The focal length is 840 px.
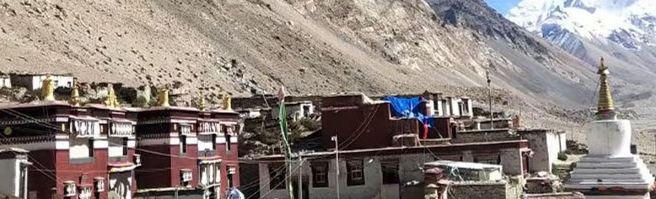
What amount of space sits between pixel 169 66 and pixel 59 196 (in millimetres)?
73415

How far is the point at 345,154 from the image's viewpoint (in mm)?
27877

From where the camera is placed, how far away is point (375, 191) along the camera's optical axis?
2774cm

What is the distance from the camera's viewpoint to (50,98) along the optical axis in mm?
24113

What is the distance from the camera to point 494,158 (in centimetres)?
3033

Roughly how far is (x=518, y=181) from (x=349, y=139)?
7747 millimetres

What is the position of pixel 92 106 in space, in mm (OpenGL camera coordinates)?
(-6702, -205, -24337)

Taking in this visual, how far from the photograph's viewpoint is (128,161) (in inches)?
1038

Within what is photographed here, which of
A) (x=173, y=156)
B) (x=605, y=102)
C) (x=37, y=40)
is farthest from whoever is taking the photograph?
(x=37, y=40)

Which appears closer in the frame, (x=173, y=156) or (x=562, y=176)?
(x=173, y=156)

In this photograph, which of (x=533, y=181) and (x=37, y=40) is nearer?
(x=533, y=181)

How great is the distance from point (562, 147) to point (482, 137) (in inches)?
656

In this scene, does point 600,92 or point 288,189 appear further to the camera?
point 600,92

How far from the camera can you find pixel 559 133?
5021 centimetres

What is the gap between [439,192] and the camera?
22903 mm

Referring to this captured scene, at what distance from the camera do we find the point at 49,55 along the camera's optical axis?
66.1 m

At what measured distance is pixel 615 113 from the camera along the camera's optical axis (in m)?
34.3

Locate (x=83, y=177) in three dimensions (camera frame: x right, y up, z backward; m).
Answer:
(-6.60, -2.12, -23.14)

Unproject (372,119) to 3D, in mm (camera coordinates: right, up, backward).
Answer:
(1764, -786, -33110)

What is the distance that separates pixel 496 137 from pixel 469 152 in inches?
209

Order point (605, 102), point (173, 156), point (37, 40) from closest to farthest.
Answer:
point (173, 156), point (605, 102), point (37, 40)

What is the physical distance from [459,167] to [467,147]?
3298 mm

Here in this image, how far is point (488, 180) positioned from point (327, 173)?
17.5 ft
